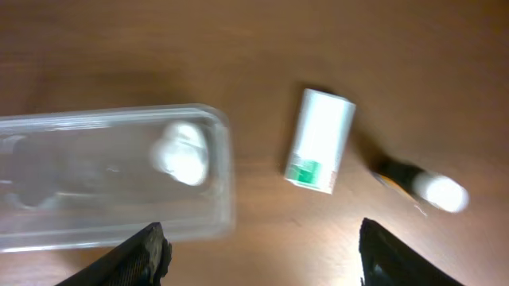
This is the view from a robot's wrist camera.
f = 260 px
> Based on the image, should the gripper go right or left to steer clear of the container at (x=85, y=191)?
Right.
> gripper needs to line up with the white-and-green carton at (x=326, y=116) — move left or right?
Right.
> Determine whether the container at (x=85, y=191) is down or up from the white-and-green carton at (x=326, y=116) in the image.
Down.
